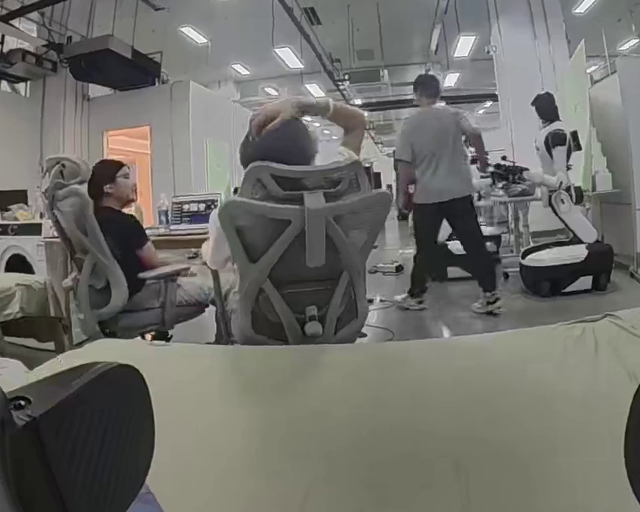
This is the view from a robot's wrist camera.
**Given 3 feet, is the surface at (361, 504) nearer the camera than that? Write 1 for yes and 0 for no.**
1

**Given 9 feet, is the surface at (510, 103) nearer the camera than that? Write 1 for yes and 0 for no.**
0

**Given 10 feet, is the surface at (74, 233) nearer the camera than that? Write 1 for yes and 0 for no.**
1

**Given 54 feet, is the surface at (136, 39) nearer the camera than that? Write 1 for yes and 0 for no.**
1

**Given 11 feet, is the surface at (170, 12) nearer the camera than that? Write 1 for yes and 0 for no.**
0

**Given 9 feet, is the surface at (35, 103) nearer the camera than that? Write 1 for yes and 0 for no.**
0

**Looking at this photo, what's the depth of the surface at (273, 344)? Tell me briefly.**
Looking through the camera, the surface at (273, 344) is about 4.7 feet away.

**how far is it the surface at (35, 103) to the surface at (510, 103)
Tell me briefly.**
The Euclidean distance from the surface at (35, 103) to the surface at (510, 103) measures 26.4 feet.

